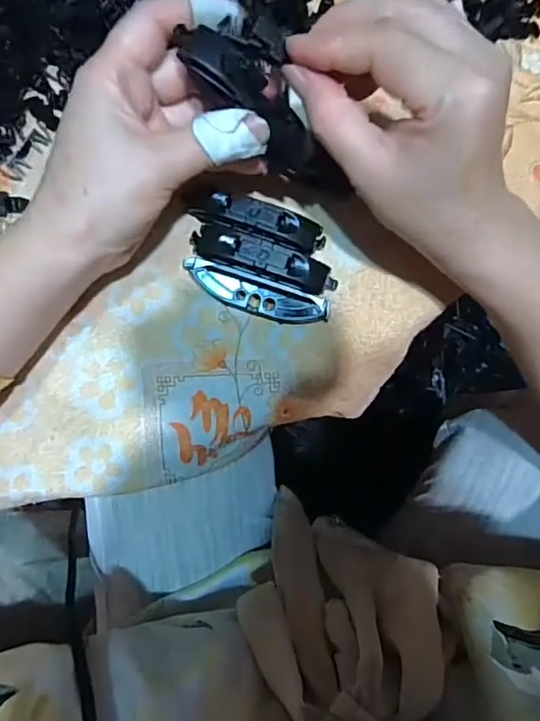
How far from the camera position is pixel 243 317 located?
302 millimetres

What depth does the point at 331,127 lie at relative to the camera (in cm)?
21.8

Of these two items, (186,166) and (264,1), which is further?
(264,1)

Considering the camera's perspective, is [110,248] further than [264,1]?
No

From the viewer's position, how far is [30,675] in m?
0.22

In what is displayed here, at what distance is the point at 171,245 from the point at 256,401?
10.0cm

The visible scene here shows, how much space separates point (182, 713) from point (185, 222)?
240 mm

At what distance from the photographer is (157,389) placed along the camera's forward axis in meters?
0.30

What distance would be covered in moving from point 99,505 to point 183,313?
0.15m

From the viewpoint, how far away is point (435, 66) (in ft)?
0.62

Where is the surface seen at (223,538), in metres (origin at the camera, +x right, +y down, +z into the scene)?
(-0.033, 0.125, 0.381)

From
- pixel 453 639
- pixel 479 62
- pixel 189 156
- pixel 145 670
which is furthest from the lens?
pixel 453 639

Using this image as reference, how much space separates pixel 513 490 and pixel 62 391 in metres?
0.30

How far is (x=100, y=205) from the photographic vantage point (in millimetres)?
223

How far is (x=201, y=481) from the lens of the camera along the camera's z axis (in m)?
0.35

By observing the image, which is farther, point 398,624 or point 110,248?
point 398,624

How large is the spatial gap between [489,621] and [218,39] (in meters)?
0.30

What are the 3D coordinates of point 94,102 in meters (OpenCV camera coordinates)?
(-0.072, -0.106, 0.223)

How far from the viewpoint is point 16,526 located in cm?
60.9

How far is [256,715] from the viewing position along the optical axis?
9.58 inches

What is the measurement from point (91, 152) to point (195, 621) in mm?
255

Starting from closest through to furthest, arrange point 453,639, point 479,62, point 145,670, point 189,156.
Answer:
point 479,62, point 189,156, point 145,670, point 453,639

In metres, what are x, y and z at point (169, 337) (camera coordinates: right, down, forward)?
(-0.055, -0.012, 0.295)
